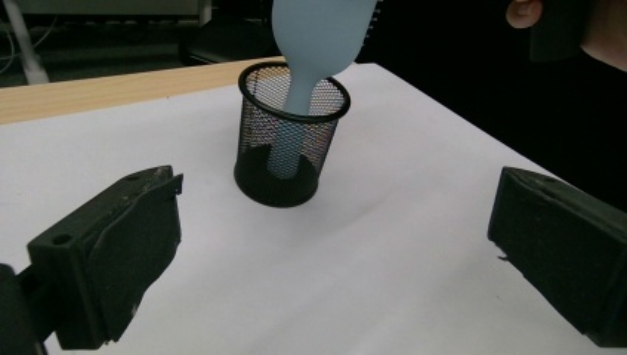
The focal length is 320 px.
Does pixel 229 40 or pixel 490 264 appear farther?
pixel 229 40

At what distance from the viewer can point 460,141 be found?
1.543 feet

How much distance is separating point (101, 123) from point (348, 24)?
10.08 inches

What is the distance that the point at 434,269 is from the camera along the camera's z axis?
0.928 feet

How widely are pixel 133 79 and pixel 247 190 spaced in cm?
26.1

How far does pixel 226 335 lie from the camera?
204 millimetres

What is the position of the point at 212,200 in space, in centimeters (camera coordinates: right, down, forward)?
(-8.8, 2.0, 27.9)

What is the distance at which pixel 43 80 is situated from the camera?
1.281 metres

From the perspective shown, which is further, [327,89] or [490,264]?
[490,264]

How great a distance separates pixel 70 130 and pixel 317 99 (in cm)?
23.3

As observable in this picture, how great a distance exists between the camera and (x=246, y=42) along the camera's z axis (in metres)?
1.055

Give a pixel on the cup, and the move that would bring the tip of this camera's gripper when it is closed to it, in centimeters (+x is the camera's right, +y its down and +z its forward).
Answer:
(290,133), offset (-2.7, -3.4, 12.5)

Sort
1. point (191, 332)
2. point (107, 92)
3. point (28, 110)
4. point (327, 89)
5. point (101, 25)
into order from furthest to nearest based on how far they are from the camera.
point (101, 25) > point (107, 92) > point (28, 110) > point (327, 89) > point (191, 332)

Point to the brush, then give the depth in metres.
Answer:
(311, 45), 0.242 metres

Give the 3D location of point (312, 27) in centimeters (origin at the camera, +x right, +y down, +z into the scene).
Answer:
(-0.1, -10.9, 23.3)

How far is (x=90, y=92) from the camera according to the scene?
377 millimetres

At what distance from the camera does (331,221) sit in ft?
0.970

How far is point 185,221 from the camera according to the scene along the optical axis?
10.13 inches

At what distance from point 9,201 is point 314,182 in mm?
232
